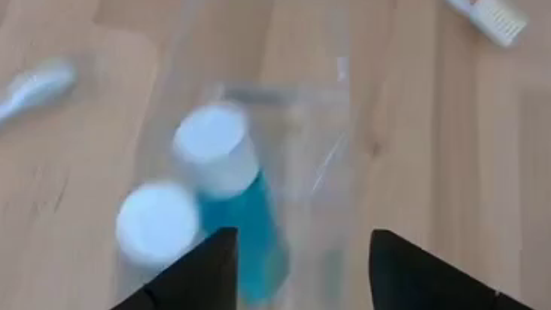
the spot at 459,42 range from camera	284 mm
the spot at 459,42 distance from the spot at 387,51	44 mm
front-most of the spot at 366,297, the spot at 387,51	the spot at 366,297
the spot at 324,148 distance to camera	252 mm
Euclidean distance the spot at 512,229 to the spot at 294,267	113 mm
